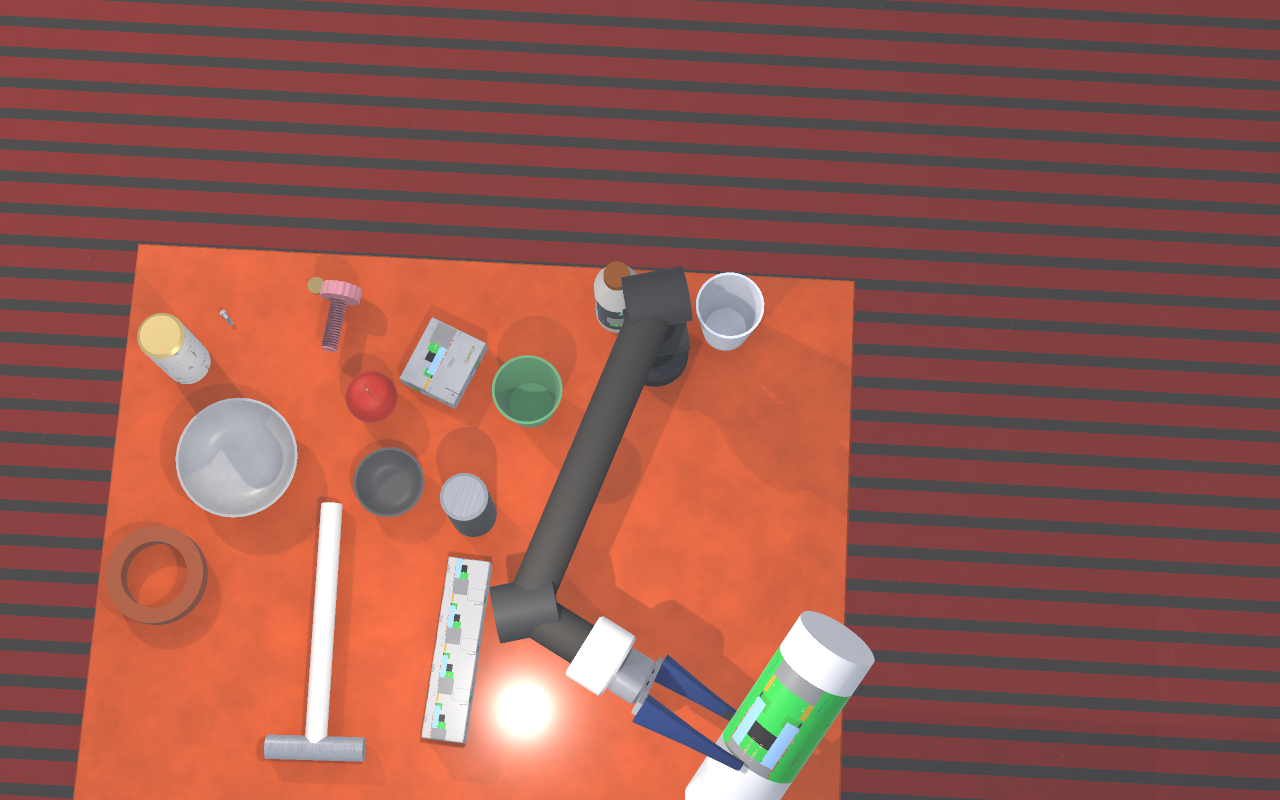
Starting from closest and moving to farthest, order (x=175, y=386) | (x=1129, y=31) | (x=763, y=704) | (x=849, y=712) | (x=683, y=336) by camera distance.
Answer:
1. (x=763, y=704)
2. (x=683, y=336)
3. (x=175, y=386)
4. (x=849, y=712)
5. (x=1129, y=31)

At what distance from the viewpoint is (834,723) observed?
80.76 inches

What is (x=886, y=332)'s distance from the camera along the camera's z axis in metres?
2.901

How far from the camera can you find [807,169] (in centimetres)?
296.0

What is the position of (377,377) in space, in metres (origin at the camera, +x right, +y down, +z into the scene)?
(-0.304, -0.026, 2.086)

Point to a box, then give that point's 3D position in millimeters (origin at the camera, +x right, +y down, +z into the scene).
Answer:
(457, 650), at (-206, 282, 2031)

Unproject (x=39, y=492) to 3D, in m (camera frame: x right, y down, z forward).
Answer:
(-0.946, 0.146, 2.840)

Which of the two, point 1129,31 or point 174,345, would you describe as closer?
point 174,345

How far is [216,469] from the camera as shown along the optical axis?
210.8 cm

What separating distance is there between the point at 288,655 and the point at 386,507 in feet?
0.662

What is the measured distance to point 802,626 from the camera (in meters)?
1.814

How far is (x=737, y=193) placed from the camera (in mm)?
2951

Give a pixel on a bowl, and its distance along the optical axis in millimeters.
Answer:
(236, 457), 2111 millimeters

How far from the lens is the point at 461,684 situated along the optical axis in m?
2.023

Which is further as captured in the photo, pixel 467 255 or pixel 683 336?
pixel 467 255

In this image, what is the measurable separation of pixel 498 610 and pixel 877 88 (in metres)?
1.454

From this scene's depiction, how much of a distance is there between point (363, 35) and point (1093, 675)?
1571 millimetres

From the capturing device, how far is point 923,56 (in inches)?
118.25

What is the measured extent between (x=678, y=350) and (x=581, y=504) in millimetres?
240
